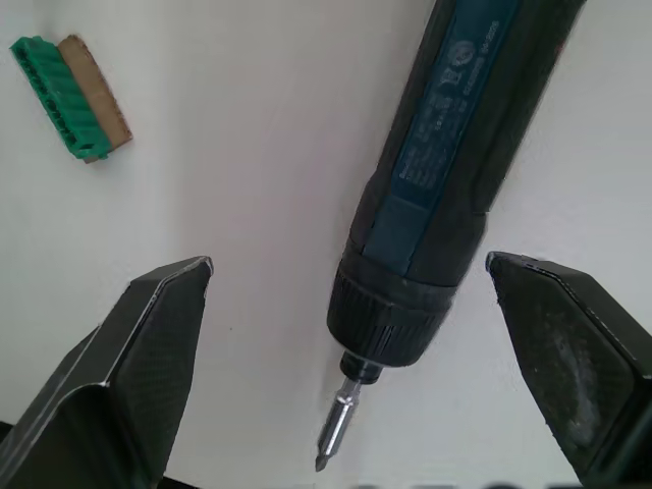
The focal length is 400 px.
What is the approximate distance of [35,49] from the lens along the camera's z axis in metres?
0.146

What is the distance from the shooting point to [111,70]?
0.154m

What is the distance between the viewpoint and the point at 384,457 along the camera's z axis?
0.151 metres

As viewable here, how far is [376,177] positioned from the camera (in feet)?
0.379

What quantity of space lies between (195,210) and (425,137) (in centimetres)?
9.7

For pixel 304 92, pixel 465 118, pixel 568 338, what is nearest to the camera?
pixel 568 338

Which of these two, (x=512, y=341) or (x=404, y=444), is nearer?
(x=512, y=341)

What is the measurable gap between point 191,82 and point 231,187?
1.66 inches

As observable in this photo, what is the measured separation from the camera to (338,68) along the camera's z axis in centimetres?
13.0

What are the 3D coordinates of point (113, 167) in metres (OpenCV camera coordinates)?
(-0.090, -0.031, 0.169)

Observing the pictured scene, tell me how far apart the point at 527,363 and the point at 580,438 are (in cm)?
1.8

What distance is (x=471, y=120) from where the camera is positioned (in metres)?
0.098

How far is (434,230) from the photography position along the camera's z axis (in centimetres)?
10.7

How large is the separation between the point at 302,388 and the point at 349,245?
2.58 inches

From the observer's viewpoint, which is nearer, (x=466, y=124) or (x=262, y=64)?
(x=466, y=124)

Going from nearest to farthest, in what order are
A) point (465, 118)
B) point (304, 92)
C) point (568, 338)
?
point (568, 338) → point (465, 118) → point (304, 92)

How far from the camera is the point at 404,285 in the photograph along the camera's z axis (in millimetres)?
112

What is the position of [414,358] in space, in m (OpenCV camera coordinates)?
(0.027, 0.036, 0.123)

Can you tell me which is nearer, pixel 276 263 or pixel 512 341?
pixel 512 341

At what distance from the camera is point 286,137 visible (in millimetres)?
141

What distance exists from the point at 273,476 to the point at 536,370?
0.129 m

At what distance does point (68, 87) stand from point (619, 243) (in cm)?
20.1

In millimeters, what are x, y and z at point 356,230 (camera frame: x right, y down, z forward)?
(9, -3, 120)
